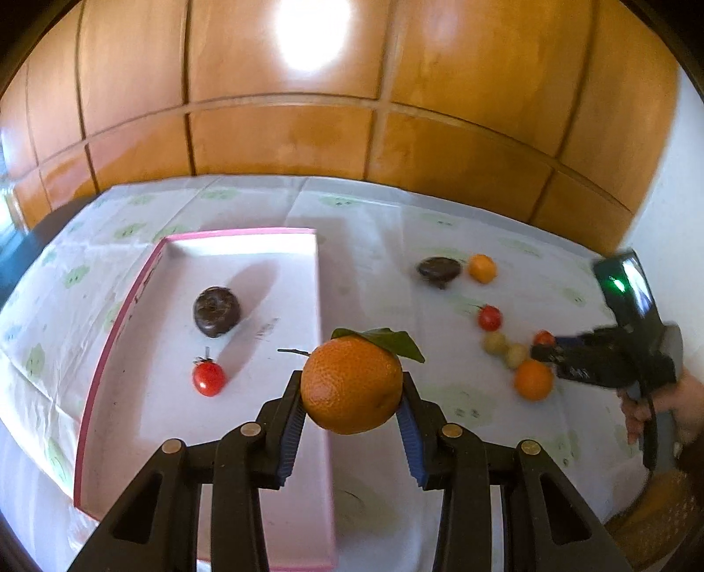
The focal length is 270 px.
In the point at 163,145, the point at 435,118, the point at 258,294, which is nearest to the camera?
the point at 258,294

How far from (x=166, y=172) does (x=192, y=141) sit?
11.3 centimetres

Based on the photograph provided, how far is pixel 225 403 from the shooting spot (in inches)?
6.95

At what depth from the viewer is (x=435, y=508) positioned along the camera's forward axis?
14.2 centimetres

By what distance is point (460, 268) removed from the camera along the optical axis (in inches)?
11.09

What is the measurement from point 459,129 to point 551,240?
1.016 ft

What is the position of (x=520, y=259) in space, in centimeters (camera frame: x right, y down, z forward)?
(27.8, -7.8, 37.5)

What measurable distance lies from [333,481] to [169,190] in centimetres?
53.8

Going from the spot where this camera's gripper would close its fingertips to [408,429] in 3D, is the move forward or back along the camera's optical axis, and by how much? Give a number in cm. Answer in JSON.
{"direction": "back", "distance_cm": 4.8}

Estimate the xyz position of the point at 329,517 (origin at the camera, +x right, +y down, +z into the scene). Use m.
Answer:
(-0.012, 0.120, 0.119)

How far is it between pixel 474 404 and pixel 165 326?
0.287m

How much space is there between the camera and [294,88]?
0.347 metres

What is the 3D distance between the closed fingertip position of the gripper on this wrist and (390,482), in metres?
0.092

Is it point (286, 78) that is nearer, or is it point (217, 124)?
point (286, 78)

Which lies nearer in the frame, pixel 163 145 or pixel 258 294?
pixel 258 294

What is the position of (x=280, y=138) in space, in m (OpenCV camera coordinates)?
(-0.129, -0.313, 0.419)

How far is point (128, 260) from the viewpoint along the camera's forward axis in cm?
26.8

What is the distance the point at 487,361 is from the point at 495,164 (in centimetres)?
40.9

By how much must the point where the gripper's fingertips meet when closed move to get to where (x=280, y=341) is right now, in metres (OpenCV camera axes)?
(-0.057, -0.006, 0.088)

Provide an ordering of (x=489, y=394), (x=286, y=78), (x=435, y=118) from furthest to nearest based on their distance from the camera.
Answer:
(x=435, y=118) > (x=286, y=78) > (x=489, y=394)

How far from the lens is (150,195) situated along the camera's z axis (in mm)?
391

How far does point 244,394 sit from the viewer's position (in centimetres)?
18.4

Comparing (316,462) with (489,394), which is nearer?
(316,462)

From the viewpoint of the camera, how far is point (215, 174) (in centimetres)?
46.7

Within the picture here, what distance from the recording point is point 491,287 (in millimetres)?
315

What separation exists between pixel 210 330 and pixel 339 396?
0.516 feet

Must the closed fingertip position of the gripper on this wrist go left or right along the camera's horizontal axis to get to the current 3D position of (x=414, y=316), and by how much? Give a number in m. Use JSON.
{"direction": "right", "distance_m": 0.063}
